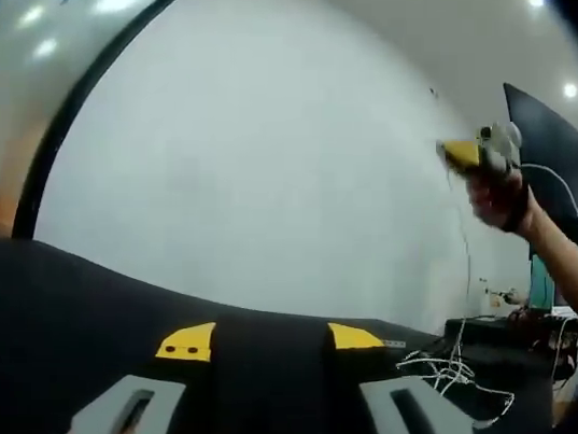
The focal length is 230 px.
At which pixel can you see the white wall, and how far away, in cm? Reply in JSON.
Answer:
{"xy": [268, 181], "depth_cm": 64.0}

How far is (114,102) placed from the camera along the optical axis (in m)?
0.454

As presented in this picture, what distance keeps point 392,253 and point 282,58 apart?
2.870ft

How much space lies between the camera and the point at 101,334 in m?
0.153

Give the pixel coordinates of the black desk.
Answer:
(22, 323)

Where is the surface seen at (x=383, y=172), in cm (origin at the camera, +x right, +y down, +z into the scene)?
(39.1, -18.3, 87.1)

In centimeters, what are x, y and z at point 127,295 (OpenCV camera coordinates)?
(-28.5, 13.8, 31.2)

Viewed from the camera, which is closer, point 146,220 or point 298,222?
point 146,220

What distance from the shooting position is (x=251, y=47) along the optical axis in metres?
0.673

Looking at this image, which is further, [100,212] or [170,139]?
[170,139]

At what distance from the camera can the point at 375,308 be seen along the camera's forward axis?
2.535 ft

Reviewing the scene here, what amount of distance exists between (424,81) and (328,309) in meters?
1.757

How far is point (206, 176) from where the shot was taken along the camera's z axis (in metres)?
0.562

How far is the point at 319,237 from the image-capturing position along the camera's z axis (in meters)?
0.692

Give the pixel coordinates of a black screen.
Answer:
[557,161]

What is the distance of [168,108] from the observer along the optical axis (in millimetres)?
529

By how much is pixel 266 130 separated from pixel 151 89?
0.385 m

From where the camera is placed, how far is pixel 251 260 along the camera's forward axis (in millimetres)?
591

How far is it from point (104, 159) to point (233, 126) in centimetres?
37.7

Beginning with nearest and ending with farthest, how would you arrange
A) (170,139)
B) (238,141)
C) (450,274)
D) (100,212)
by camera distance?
(100,212), (170,139), (238,141), (450,274)
